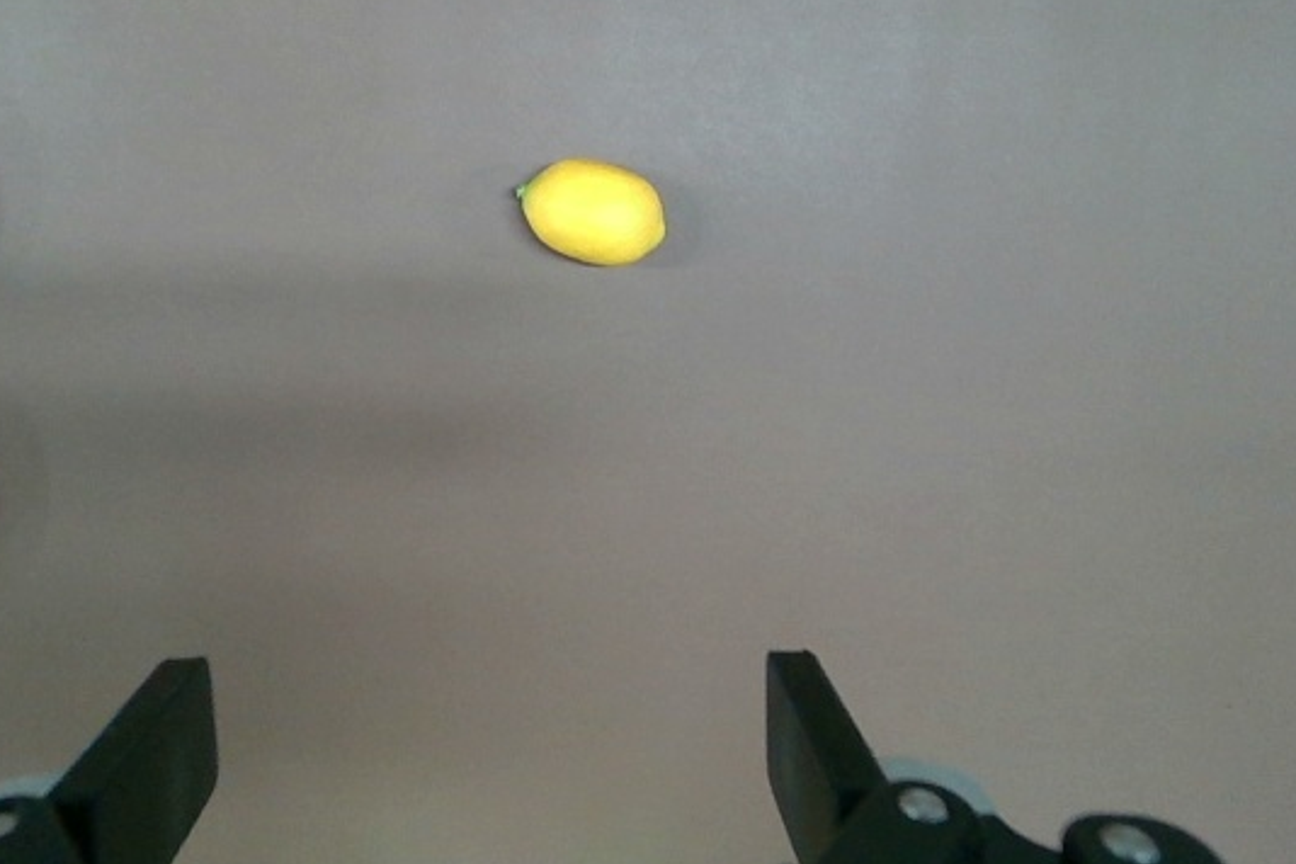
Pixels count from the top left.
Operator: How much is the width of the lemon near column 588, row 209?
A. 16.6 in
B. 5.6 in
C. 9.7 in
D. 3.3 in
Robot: D
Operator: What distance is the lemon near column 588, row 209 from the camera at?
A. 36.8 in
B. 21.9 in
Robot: B
